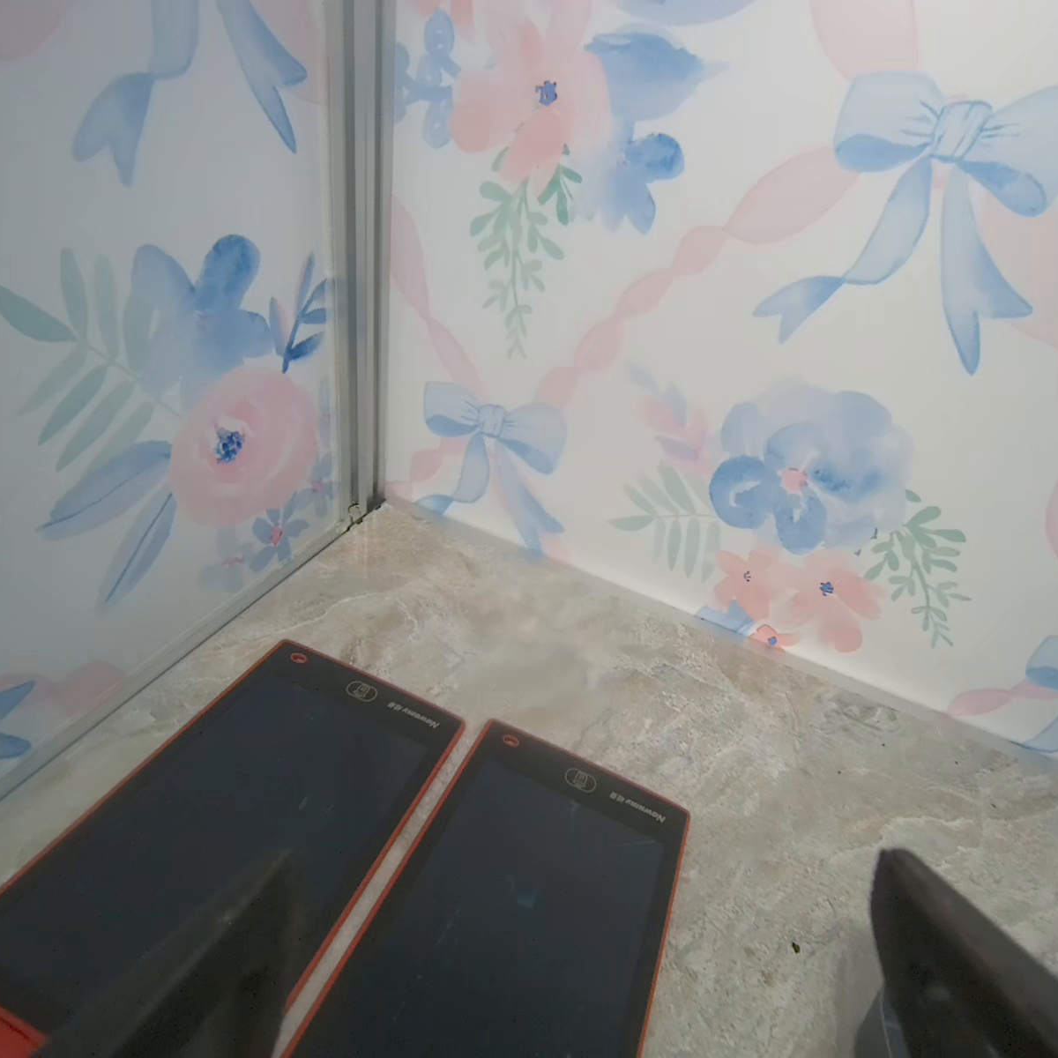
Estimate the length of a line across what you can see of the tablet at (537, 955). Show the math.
Actual span ≈ 14.1 cm
Opposite edges: (391, 888), (648, 1006)
Apparent span = sqrt((648 - 391)^2 + (1006 - 888)^2) = 283 px
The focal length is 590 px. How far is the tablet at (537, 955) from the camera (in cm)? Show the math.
Distance from the camera = focal length * actual span / apparent span = 590 * 14.1 / 283 = 29.4 cm
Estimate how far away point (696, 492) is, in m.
0.518
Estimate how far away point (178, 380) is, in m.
0.391
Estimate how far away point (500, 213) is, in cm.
47.4
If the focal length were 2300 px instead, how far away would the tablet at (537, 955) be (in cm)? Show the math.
Distance from the camera = focal length * actual span / apparent span = 2300 * 14.1 / 283 = 114.6 cm
